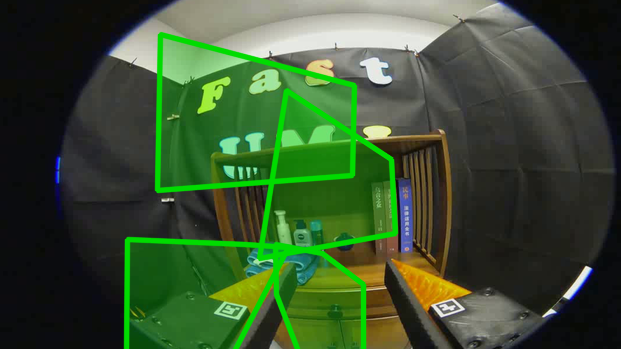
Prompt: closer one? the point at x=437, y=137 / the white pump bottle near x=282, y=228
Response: The point at x=437, y=137 is closer.

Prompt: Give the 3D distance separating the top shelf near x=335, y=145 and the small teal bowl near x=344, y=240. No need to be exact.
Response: ~386 millimeters

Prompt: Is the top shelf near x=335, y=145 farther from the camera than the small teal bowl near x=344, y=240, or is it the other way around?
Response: The small teal bowl is deeper.

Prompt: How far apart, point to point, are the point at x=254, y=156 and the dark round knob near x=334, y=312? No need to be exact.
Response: 459 millimeters

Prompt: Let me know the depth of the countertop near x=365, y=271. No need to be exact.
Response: Approximately 430 millimeters.

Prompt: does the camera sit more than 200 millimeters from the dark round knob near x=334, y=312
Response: yes

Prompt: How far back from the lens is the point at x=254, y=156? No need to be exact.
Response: It's 419 millimeters away.

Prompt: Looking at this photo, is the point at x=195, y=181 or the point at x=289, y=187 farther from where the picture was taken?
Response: The point at x=195, y=181 is further.

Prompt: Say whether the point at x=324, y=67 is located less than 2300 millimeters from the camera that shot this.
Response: yes

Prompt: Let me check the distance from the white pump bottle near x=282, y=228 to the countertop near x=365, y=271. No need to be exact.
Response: My estimate is 311 millimeters.

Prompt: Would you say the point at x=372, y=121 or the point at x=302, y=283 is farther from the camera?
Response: the point at x=372, y=121

